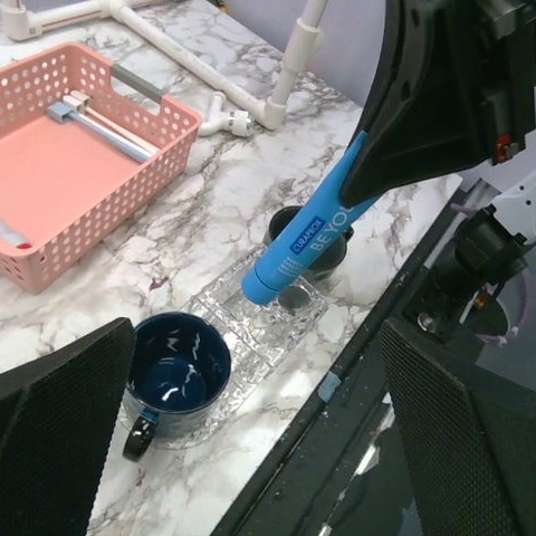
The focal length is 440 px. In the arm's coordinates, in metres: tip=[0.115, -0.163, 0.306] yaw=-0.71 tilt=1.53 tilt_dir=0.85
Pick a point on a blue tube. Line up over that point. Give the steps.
Blue tube: pixel (323, 218)
Spot straight below the gripper: (167, 497)
Offset right in the image ≈ 0.052 m
Offset up in the image ≈ 0.116 m
Image right, in the arm's axes = (cos(yaw), sin(yaw)) = (cos(-0.71), sin(-0.71)) = (0.758, -0.652)
Image up, in the arm's axes = (-sin(yaw), cos(yaw)) = (0.652, 0.758)
Move = offset right × image right + offset up × image up = 0.052 × (0.758, -0.652) + 0.116 × (0.652, 0.758) = (0.115, 0.054) m
Goal = tip + move = (0.115, -0.163) + (0.115, 0.054) = (0.230, -0.109) m
Length of the move = √(0.115² + 0.054²) = 0.127 m
Lined up to begin with (within 0.02 m)? 0.127 ≥ 0.02, so no
